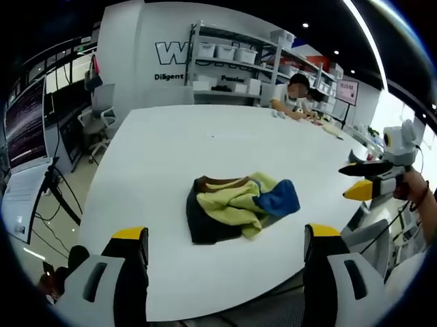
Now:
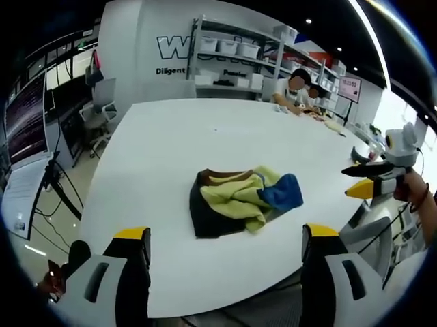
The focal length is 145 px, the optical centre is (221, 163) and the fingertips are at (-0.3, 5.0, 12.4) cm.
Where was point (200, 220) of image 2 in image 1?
[196, 226]
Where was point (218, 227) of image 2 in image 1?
[215, 233]
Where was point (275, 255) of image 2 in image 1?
[272, 259]
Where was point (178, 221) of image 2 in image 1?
[175, 228]
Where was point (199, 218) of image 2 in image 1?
[195, 224]
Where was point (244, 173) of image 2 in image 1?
[241, 180]
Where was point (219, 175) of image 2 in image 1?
[216, 182]
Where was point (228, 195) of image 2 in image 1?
[224, 201]
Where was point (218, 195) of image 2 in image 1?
[214, 202]
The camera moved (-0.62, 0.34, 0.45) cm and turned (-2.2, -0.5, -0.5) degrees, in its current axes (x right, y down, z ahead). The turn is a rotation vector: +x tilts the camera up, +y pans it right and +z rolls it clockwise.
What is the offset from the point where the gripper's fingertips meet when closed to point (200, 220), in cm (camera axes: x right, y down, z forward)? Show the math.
Same point in image 1: (196, 226)
Lens distortion: small
Without the rotation = (196, 226) rotated by (2.2, 0.5, 0.5) degrees = (197, 219)
Disparity in x = 197 - 200 = -3 px, too small to triangulate
Depth ≈ 27.4 cm
Right of the camera ≈ -4.3 cm
Down from the camera ≈ 11.4 cm
From the fingertips = (right, down, depth) - fingertips = (-4.3, 11.4, 27.4) - (-0.3, 5.0, 12.4) = (-4.0, 6.4, 15.0) cm
Between the fingers? no
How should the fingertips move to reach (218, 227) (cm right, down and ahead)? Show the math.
Same point in image 1: (215, 233)
Lens distortion: small
Without the rotation = (215, 233) rotated by (2.2, 0.5, 0.5) degrees = (216, 226)
Disparity in x = 216 - 218 = -2 px, too small to triangulate
Depth ≈ 27.5 cm
Right of the camera ≈ -0.6 cm
Down from the camera ≈ 13.0 cm
From the fingertips = (right, down, depth) - fingertips = (-0.6, 13.0, 27.5) - (-0.3, 5.0, 12.4) = (-0.3, 8.0, 15.1) cm
Between the fingers? no
